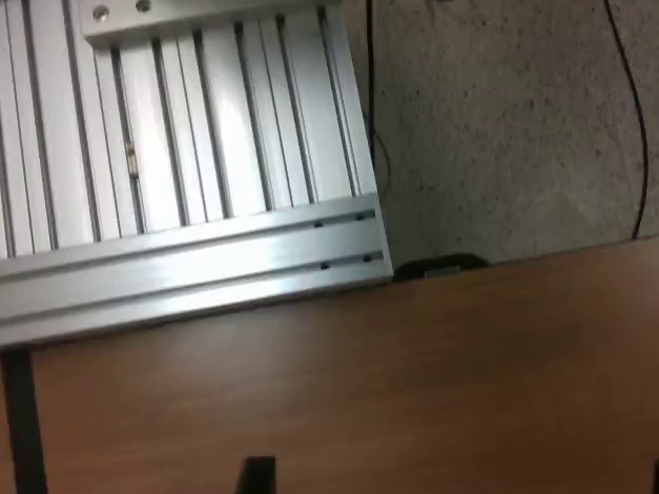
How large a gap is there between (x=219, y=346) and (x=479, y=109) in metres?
0.940

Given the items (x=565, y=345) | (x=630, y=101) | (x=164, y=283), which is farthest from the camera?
(x=630, y=101)

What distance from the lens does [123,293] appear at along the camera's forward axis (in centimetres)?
43.5

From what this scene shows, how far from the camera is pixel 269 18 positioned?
459 millimetres

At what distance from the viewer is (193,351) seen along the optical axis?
19.29 inches

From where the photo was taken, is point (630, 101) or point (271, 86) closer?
point (271, 86)

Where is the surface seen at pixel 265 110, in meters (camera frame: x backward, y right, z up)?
(-0.452, -0.045, 0.096)

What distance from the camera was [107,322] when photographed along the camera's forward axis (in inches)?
17.16

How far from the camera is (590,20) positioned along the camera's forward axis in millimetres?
1293

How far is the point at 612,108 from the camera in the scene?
4.159 feet

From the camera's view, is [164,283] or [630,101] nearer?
[164,283]

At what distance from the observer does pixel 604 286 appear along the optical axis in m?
0.484

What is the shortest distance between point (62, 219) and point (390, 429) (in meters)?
0.278

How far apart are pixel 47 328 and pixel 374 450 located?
9.66 inches

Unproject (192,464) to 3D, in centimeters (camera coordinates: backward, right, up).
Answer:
(-47.9, -10.1, -16.1)

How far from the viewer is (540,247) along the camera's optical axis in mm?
1237

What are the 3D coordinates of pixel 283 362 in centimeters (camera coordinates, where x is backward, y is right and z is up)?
(-48.6, -3.5, -8.7)

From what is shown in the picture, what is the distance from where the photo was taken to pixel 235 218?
43.7cm

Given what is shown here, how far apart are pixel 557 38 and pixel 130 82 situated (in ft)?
3.491

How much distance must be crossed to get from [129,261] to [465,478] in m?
0.284

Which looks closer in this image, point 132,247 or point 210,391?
point 132,247

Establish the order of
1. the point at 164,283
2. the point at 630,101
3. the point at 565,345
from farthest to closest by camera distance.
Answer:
the point at 630,101 → the point at 565,345 → the point at 164,283

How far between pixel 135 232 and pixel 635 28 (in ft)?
3.937
